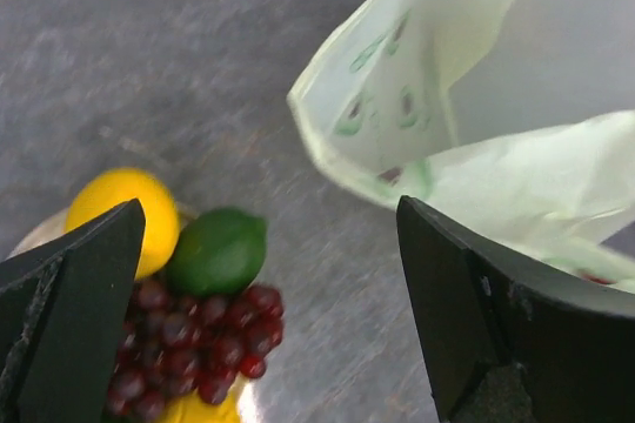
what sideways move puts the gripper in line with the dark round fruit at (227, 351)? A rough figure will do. 3 cm left
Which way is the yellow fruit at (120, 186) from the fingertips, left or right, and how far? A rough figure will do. 11 cm left
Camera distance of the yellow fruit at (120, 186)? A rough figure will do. Roughly 32 cm
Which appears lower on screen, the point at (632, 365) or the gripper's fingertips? The point at (632, 365)
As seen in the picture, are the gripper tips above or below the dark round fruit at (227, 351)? Above
